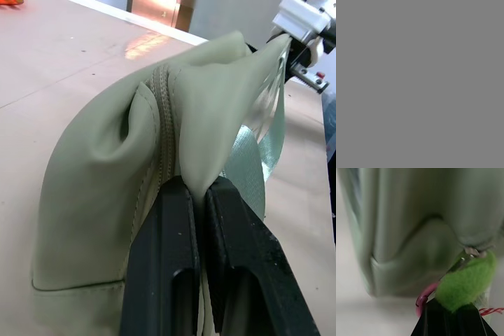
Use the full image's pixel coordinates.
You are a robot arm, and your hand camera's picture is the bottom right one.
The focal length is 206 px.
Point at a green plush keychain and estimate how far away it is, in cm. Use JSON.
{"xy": [466, 282], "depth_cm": 7.4}
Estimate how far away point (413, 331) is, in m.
0.072
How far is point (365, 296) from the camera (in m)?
0.139
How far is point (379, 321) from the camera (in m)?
0.137
